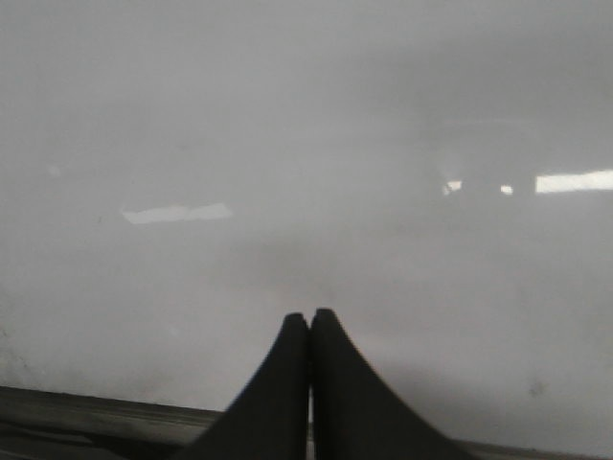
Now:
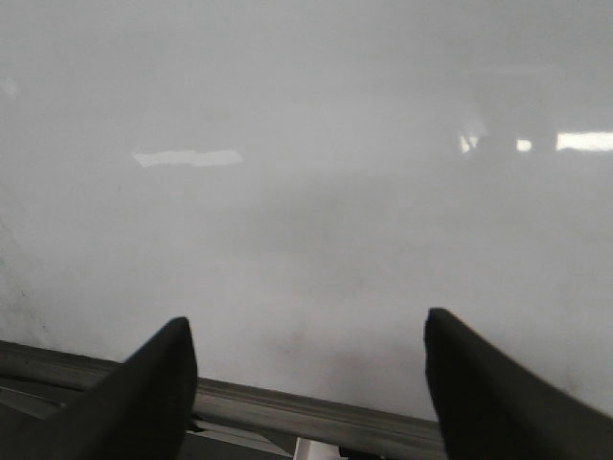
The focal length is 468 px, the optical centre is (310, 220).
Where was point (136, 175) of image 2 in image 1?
[117, 206]
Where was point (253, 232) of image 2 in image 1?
[230, 254]
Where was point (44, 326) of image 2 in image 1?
[25, 365]
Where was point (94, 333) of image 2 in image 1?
[75, 369]
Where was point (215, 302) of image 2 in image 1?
[195, 327]
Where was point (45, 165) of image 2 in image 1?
[29, 201]
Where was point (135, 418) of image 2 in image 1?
on the gripper
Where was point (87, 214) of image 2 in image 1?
[69, 247]
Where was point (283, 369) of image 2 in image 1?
hidden
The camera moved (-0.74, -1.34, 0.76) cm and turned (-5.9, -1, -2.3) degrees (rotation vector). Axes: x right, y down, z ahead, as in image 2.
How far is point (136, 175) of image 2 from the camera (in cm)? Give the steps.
In image 1: (117, 206)
Lens distortion: small
Without the rotation = (117, 206) rotated by (5.9, 1, 2.3) degrees = (126, 150)
Shift in y = 150 - 175 = -25 px
Pixels from centre = 150 - 220 = -70 px
Depth = (focal length · move down - pixels from centre · move ahead) / shift = (468 · (-1.34) - (-70) · 0.76) / (-25) = (-627.12 - (-53.2)) / (-25) = -573.92 / (-25) = 23.0 cm
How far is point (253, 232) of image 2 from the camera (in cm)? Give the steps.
In image 1: (230, 254)
Lens distortion: small
Without the rotation = (230, 254) rotated by (5.9, 1, 2.3) degrees = (238, 203)
Shift in y = 203 - 232 = -29 px
Pixels from centre = 203 - 220 = -17 px
Depth = (focal length · move down - pixels from centre · move ahead) / shift = (468 · (-1.34) - (-17) · 0.76) / (-29) = (-627.12 - (-12.92)) / (-29) = -614.2 / (-29) = 21.2 cm
